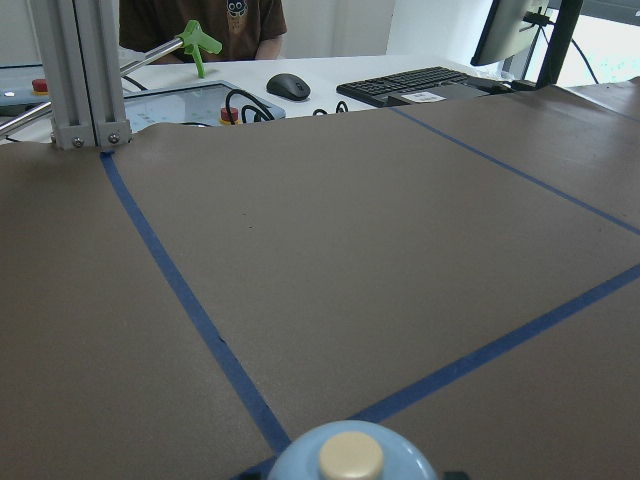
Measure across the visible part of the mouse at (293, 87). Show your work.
Actual size ≈ 9.1 cm
Edges: (269, 79), (309, 93)
Size in pixels = √((309 - 269)² + (93 - 79)²) = 42 px
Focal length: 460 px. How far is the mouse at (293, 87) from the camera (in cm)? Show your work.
Depth = focal length × actual size / size in pixels = 460 × 9.1 / 42 = 99.7 cm
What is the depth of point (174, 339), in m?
0.26
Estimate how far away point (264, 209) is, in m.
0.40
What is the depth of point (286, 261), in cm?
33.7
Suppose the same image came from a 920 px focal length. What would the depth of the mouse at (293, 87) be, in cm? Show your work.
Depth = focal length × actual size / size in pixels = 920 × 9.1 / 42 = 199.3 cm
